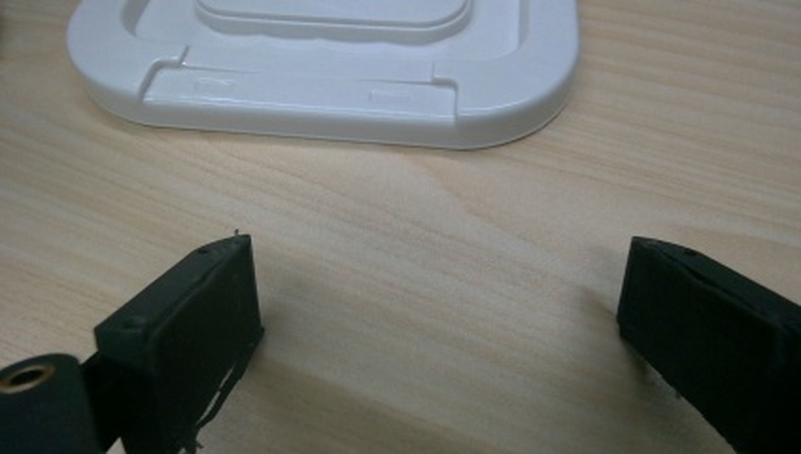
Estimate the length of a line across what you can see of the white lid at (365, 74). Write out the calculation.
Actual span ≈ 14.7 cm
Opposite edges: (82, 74), (573, 74)
Span in the image = 573 − 82 = 491 px
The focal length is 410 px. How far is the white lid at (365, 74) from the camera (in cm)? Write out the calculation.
Depth = focal length × actual span ÷ span in the image = 410 × 14.7 ÷ 491 = 12.3 cm
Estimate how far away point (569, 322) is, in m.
0.100
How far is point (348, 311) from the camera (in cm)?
10.1
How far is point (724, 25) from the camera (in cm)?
15.0
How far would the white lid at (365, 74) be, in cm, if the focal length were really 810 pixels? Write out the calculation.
Depth = focal length × actual span ÷ span in the image = 810 × 14.7 ÷ 491 = 24.3 cm
